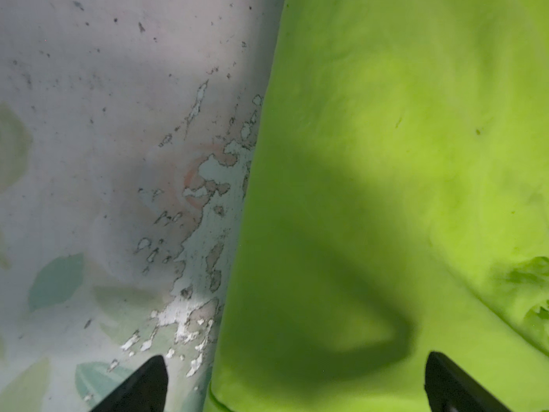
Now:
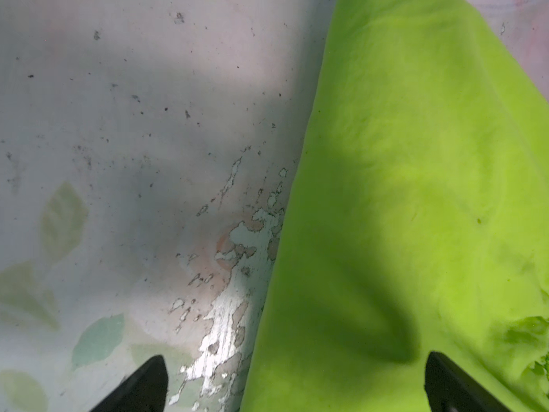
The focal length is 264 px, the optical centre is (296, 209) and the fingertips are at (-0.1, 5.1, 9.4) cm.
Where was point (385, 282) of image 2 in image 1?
[365, 195]
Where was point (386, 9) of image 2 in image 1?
out of view
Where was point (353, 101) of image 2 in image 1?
out of view
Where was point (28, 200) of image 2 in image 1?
out of view
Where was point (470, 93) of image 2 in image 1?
out of view
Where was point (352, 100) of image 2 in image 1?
out of view
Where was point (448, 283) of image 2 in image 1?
[440, 210]
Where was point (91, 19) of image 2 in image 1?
out of view
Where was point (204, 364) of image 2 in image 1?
[177, 309]
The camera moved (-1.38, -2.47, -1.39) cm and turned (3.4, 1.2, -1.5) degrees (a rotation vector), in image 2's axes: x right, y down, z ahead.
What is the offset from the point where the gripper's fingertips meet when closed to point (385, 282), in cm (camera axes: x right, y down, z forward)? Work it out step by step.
Match in image 1: (365, 195)
Lens distortion: small, but non-square pixels can throw off triangulation
Depth by eye ≈ 10.7 cm
Right of the camera ≈ 3.6 cm
Down from the camera ≈ 2.7 cm
From the fingertips = (right, down, depth) - fingertips = (3.6, 2.7, 10.7) - (-0.1, 5.1, 9.4) = (3.7, -2.4, 1.3) cm
Between the fingers? no
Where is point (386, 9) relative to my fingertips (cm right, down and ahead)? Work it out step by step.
Match in image 1: out of view, so can't triangulate
Depth by eye ≈ 11.4 cm
Right of the camera ≈ 3.9 cm
Down from the camera ≈ -8.1 cm
From the fingertips = (right, down, depth) - fingertips = (3.9, -8.1, 11.4) - (-0.1, 5.1, 9.4) = (4.0, -13.2, 2.0) cm
Between the fingers? no
